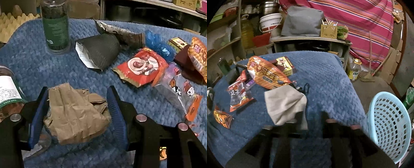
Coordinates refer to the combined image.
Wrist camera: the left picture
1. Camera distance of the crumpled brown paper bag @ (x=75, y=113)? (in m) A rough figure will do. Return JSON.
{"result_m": 0.09}
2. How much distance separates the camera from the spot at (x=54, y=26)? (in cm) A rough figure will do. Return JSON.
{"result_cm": 26}
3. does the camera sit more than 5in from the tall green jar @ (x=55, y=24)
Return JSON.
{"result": true}
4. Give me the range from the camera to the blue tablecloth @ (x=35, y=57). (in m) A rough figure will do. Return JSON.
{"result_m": 0.29}
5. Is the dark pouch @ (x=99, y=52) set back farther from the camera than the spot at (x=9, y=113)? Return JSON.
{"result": true}
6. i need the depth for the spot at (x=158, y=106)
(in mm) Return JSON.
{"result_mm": 241}
